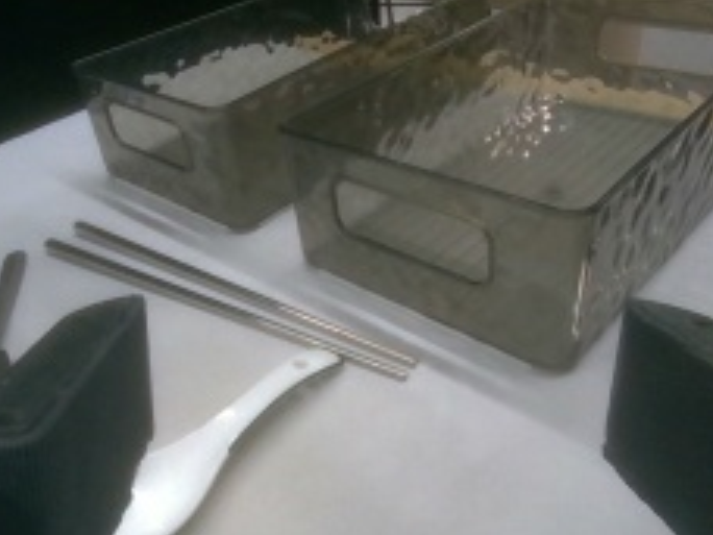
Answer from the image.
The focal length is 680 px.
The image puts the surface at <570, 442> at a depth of 25.0 centimetres.
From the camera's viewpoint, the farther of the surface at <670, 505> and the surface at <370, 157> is the surface at <370, 157>.
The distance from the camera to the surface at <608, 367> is 27.8 centimetres.
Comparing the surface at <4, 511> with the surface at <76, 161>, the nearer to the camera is the surface at <4, 511>.
